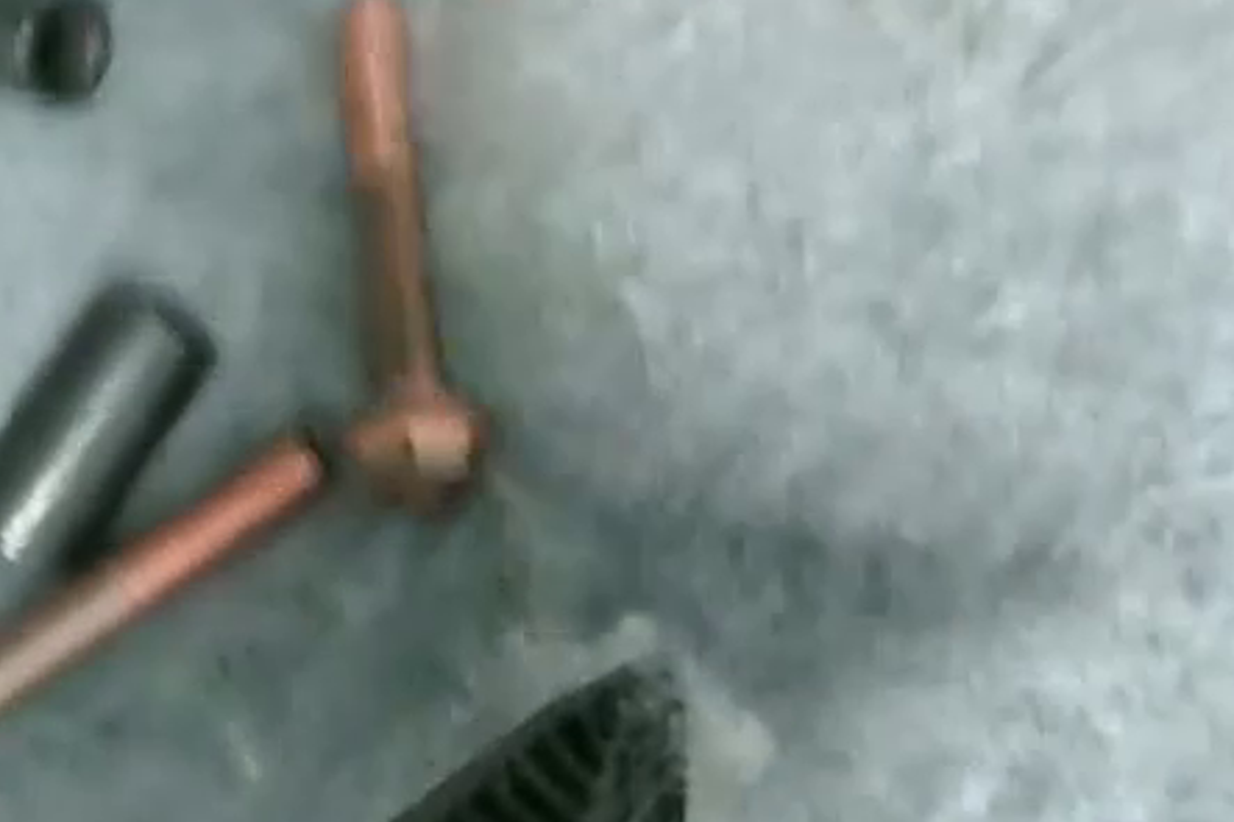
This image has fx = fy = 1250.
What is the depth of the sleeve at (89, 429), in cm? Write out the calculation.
Actual span ≈ 1.8 cm
Edge pixels: (25, 386), (142, 466)
Apparent span = √((142 - 25)² + (466 - 386)²) = 142 px
Distance from the camera = focal length × actual span / apparent span = 1250 × 1.8 / 142 = 15.8 cm
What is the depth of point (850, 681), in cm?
16.5
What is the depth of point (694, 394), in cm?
17.5
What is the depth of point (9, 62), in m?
0.18
